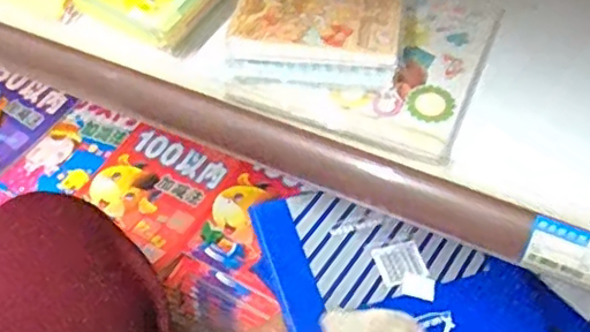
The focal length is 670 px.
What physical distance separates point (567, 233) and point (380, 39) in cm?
16.5

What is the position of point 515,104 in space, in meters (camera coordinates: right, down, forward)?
(0.146, -0.041, 0.446)

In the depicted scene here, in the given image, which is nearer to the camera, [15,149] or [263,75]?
[263,75]

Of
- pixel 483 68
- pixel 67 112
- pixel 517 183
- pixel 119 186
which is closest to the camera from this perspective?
pixel 517 183

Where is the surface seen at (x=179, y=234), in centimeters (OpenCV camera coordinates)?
(-11.5, 6.8, 66.3)

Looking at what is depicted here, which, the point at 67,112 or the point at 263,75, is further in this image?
the point at 67,112

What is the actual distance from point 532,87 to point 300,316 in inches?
8.59

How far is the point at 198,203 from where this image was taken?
688 mm

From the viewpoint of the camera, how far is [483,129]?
43.8 cm

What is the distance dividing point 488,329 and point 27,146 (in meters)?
0.545

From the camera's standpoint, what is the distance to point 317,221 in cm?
48.7

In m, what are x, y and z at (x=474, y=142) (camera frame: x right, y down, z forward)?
(0.115, -0.015, 0.433)

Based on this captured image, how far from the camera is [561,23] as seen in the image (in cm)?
47.8

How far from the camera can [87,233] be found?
47.7 cm

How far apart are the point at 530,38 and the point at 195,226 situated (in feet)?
1.182

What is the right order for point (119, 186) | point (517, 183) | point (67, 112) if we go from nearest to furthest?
point (517, 183) < point (119, 186) < point (67, 112)

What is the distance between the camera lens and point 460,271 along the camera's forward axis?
498 mm

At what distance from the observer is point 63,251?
18.64 inches

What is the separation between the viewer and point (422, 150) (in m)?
0.423

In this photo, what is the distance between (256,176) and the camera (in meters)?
0.697

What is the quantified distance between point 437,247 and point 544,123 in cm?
12.3

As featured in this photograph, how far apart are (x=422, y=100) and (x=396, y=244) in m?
0.116
